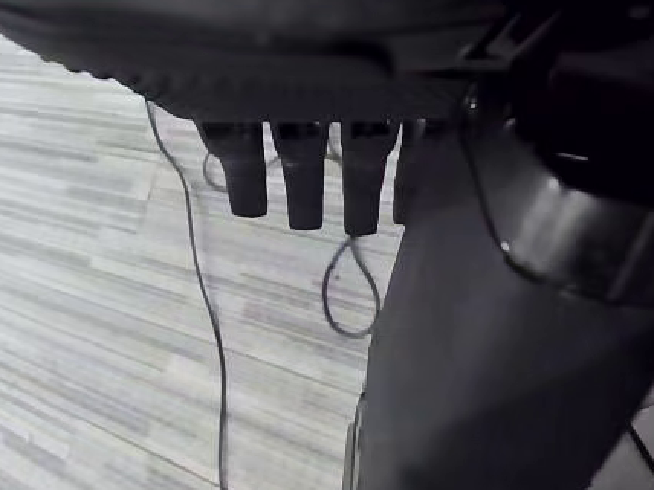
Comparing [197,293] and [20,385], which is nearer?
[197,293]

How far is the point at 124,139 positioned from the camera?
0.886 meters

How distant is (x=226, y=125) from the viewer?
4.62 inches

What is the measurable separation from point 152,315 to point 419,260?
78.0cm

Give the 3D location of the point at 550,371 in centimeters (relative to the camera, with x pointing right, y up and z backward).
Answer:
(3.3, -1.8, -6.5)

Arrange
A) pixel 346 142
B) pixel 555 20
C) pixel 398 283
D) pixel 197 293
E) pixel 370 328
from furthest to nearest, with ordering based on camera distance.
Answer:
pixel 197 293 → pixel 370 328 → pixel 346 142 → pixel 398 283 → pixel 555 20

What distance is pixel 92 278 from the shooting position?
0.857m

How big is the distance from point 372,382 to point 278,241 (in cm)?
61.8

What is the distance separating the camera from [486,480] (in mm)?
83

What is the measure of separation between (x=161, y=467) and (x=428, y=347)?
77.7 centimetres

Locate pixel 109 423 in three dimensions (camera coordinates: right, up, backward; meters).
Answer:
(-0.361, -0.298, -0.784)

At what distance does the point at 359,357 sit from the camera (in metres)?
0.624

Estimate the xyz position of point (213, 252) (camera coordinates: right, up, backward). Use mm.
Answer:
(-183, -13, -757)

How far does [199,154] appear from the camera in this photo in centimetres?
80.6

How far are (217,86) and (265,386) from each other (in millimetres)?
653

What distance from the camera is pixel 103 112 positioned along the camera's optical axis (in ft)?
3.033

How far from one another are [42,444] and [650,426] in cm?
97.2

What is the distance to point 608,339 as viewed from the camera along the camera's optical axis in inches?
2.36

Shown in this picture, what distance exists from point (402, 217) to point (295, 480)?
60.1cm

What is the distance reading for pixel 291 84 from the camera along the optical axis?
6.7cm

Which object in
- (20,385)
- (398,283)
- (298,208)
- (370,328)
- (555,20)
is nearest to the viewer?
(555,20)

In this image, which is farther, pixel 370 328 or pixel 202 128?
pixel 370 328

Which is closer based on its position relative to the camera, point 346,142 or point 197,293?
point 346,142
